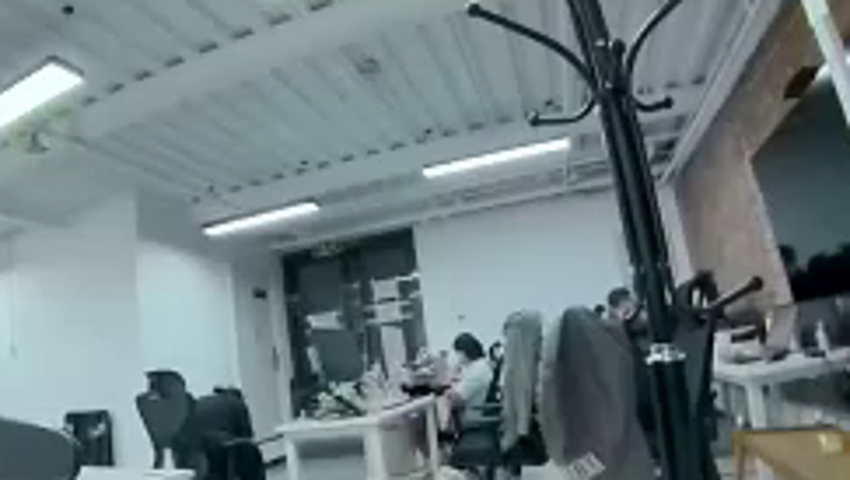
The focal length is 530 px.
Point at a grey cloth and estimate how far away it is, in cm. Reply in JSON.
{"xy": [589, 387], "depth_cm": 62.0}
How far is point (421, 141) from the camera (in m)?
4.371
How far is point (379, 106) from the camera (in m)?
3.699
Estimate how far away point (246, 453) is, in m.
3.469
